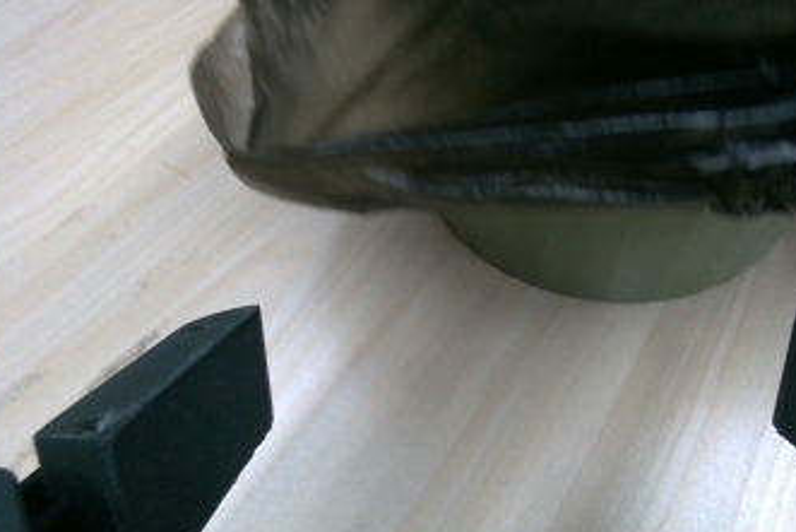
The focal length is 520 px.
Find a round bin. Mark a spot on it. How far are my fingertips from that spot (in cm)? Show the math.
Where the fingertips would meet: pixel (520, 323), depth ~ 11.4 cm
Round bin: pixel (604, 258), depth ~ 17.5 cm
Forward = object depth - fingertip depth = 17.5 - 11.4 = 6.1 cm
Right of the fingertips ~ 3.3 cm
Down from the fingertips ~ -1.8 cm
Distance = sqrt(forward**2 + right**2 + down**2) = sqrt(6.1**2 + 3.3**2 + (-1.8)**2) = 7.2 cm
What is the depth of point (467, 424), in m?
0.176
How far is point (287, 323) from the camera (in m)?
0.199
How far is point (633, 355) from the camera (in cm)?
18.8
